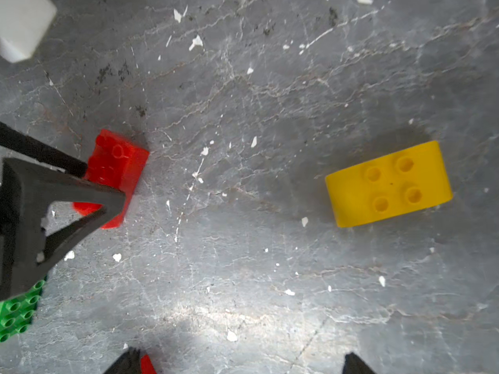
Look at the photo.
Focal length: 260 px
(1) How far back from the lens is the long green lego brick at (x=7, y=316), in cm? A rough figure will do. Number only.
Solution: 23
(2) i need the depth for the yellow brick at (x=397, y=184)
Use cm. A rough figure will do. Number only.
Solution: 14
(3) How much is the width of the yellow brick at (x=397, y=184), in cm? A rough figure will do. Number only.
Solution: 3
